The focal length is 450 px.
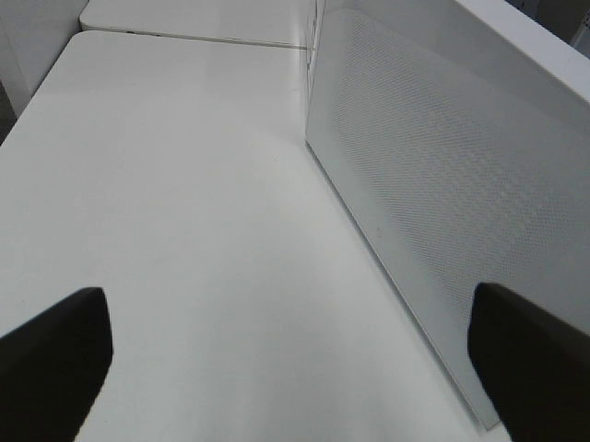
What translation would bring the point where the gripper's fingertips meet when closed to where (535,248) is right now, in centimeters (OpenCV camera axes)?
(13.8, -0.5, 14.1)

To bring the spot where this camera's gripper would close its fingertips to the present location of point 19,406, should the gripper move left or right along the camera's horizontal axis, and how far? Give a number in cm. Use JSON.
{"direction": "left", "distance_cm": 4.9}

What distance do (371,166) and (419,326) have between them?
0.487 ft

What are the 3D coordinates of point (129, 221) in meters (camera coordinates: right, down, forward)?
(-0.162, 0.020, 0.453)

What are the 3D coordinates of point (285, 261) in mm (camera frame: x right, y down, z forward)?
(-8, 58, 438)

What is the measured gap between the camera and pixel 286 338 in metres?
0.385

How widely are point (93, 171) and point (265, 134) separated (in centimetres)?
20.0

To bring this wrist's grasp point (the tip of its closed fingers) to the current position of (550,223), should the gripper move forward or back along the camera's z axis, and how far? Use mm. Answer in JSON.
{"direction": "forward", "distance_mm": 127}

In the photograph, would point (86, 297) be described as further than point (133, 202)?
No

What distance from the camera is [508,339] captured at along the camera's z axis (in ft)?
0.340

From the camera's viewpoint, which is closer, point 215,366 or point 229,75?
point 215,366

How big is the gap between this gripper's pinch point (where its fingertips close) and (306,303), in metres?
0.295

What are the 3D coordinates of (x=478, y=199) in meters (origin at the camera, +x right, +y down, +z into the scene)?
(0.120, -0.001, 0.295)

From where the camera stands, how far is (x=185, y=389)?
35.1 cm

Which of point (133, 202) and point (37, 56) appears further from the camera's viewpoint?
point (37, 56)

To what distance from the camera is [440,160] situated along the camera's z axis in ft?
1.059

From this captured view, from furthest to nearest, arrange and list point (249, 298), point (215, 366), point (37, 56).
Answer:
point (37, 56) > point (249, 298) > point (215, 366)

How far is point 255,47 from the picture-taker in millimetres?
691

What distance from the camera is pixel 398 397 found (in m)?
0.360

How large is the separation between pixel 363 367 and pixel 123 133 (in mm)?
373

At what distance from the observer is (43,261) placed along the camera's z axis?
1.362 ft

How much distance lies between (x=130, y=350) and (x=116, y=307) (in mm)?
43

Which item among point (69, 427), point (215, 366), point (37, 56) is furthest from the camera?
point (37, 56)

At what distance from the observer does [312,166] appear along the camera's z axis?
0.529 meters

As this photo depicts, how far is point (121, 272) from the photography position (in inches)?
16.30

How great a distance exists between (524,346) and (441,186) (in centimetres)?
24.1

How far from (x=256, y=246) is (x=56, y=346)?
35.2cm
